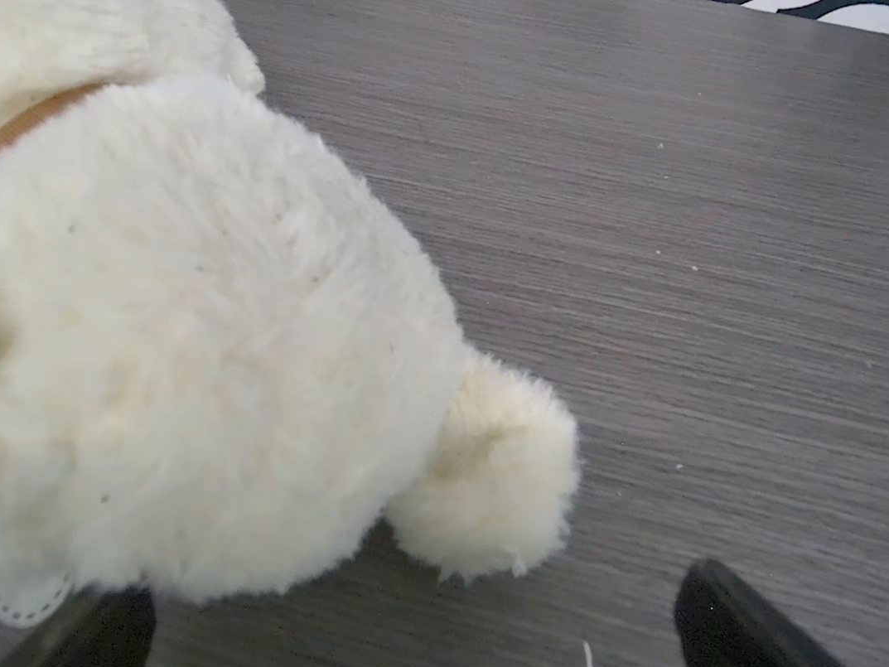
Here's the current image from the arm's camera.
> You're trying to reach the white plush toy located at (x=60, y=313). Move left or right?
Left.
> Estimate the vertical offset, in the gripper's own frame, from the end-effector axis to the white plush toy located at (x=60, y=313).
0.047 meters up.
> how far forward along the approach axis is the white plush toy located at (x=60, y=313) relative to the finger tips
0.010 meters.
